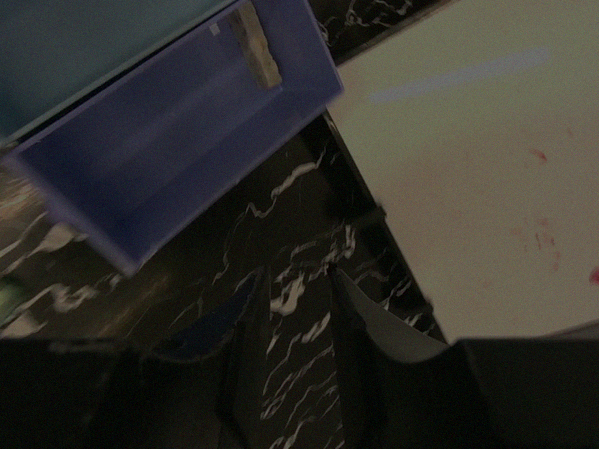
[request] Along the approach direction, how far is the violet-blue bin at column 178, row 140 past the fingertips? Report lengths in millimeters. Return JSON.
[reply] {"estimate_mm": 125}
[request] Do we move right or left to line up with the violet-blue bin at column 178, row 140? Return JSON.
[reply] {"estimate": "left"}
